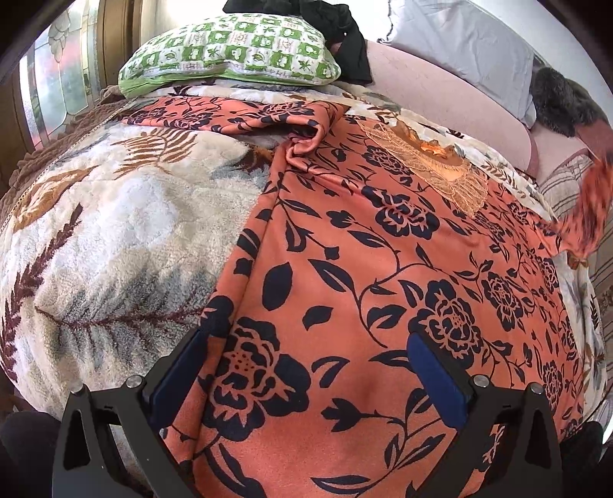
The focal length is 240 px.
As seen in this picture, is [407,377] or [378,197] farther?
[378,197]

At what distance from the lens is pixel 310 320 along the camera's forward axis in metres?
0.13

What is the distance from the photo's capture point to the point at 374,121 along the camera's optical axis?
13.42 inches

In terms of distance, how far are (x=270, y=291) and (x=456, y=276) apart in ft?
0.51

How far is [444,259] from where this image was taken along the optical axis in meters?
0.19

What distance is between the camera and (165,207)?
6.10 inches

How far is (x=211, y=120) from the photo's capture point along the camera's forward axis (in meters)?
0.25

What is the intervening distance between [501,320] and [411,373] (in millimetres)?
124

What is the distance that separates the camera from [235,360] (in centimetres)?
11.1

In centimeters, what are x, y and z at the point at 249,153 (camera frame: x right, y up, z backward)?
(-5.9, 11.6, -22.6)

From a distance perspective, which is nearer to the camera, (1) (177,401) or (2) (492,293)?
(1) (177,401)

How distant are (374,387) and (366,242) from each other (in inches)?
4.02

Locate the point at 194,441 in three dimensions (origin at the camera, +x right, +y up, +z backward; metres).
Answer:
(-0.057, -0.090, -0.084)

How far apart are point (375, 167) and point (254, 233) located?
18.9cm

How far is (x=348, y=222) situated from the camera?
180mm

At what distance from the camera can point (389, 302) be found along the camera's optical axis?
0.485 ft

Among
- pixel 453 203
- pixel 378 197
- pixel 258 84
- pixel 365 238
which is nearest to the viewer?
pixel 365 238

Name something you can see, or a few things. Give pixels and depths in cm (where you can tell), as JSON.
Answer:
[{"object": "green-and-white checked pillow", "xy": [230, 50]}, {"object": "embroidered neckline", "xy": [440, 171], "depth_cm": 31.4}]
